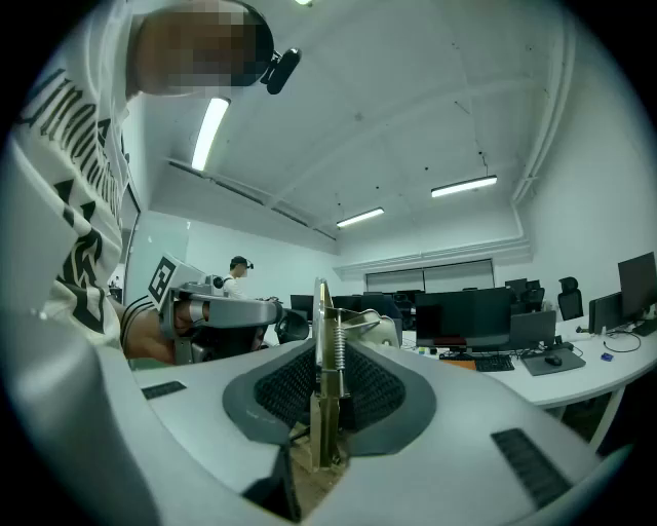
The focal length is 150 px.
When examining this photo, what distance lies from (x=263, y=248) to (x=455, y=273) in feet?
16.15

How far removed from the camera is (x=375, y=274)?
4.86 meters

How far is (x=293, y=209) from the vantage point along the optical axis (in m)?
4.14

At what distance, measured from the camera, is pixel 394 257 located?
3.79 meters

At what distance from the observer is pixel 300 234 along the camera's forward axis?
4448 millimetres

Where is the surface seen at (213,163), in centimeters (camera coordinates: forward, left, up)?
(236.2, 236.4, 201.6)

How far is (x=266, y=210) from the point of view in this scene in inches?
147.29

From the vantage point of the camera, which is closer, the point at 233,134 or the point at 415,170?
the point at 233,134

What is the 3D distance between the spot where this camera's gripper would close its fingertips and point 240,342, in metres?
0.15

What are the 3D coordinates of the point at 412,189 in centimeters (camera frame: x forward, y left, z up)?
(309.4, -185.3, 169.0)

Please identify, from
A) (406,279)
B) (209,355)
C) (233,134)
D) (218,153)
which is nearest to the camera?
(209,355)

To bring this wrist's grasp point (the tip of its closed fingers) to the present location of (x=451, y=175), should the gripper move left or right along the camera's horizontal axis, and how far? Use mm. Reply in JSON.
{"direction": "right", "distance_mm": 2517}

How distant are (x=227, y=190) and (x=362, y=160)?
299.9 centimetres

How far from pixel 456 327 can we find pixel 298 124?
3.01 m

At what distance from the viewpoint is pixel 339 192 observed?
347.3 cm

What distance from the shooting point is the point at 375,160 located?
250.9cm

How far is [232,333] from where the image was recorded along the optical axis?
0.18 metres

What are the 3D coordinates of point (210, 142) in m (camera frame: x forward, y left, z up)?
(1.325, 1.463, 1.491)

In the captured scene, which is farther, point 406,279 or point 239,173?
point 406,279

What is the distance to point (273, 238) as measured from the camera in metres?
3.74

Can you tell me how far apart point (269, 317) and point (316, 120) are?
2.72m

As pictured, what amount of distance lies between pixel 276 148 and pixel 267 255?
2268mm

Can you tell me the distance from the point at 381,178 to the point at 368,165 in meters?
0.45

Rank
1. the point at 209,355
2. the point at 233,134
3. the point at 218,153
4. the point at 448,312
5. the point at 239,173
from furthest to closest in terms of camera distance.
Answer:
the point at 239,173
the point at 218,153
the point at 233,134
the point at 448,312
the point at 209,355

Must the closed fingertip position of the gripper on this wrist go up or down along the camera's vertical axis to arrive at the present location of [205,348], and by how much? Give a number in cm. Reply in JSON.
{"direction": "down", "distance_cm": 5.4}

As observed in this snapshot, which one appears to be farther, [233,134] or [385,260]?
[385,260]

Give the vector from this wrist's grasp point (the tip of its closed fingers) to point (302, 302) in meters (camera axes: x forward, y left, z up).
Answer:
(2.197, 0.421, -0.535)
